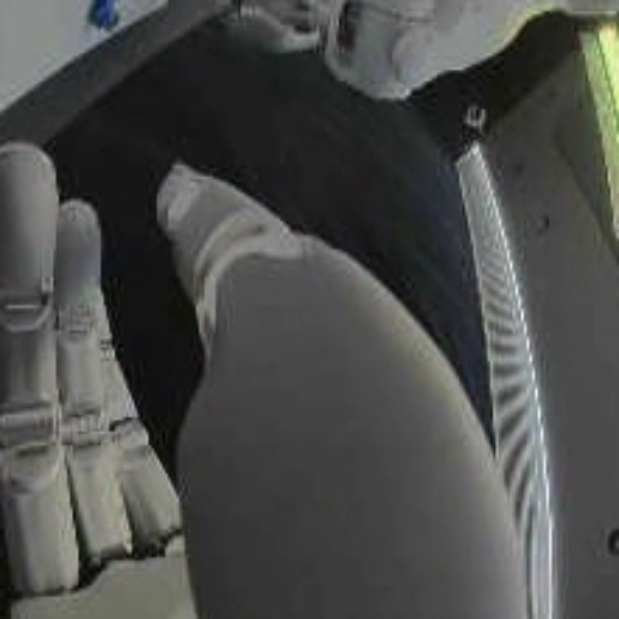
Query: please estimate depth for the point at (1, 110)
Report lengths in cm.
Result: 19.6 centimeters
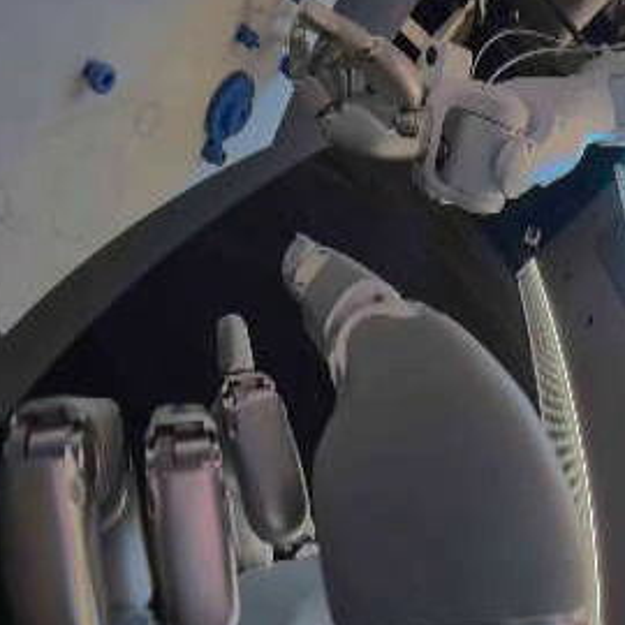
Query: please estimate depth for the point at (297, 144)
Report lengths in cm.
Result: 57.8 centimeters
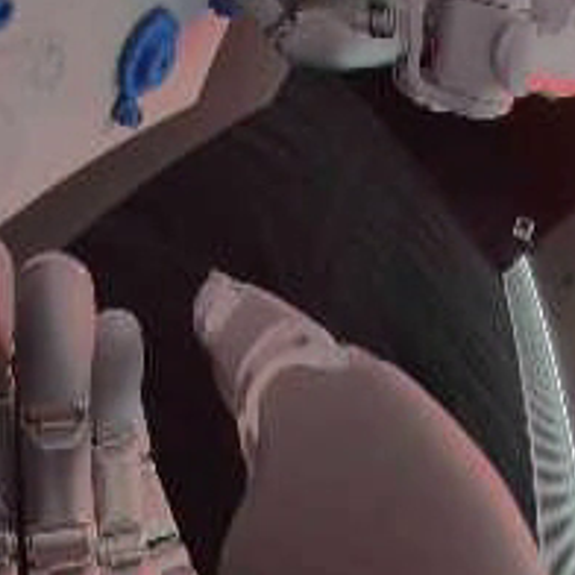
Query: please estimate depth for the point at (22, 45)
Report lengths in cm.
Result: 17.4 centimeters
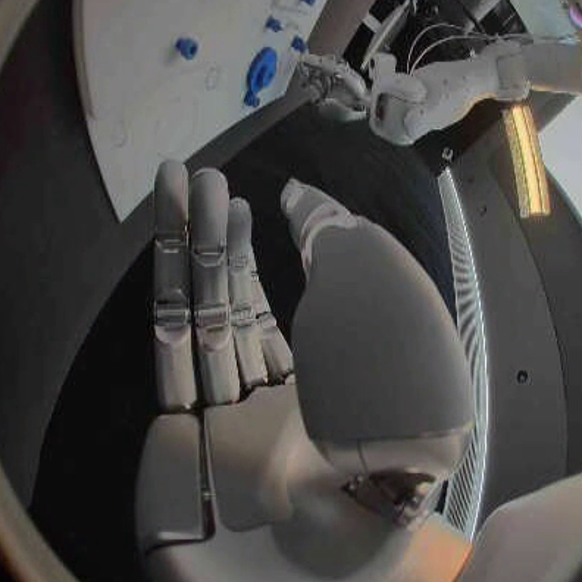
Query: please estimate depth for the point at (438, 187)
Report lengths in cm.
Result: 202.7 centimeters
